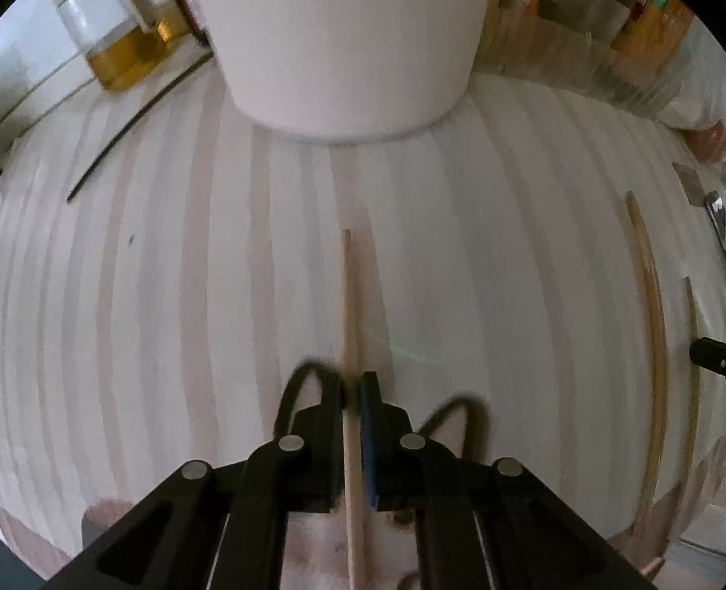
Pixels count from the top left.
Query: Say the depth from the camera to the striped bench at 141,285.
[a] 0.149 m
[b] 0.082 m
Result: [a] 0.149 m
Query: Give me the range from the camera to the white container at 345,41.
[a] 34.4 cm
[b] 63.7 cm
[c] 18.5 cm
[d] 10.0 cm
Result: [d] 10.0 cm
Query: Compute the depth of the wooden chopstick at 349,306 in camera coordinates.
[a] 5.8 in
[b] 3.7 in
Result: [a] 5.8 in
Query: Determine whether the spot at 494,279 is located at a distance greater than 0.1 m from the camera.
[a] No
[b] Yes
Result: [b] Yes
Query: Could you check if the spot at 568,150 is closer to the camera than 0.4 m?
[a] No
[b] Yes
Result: [b] Yes
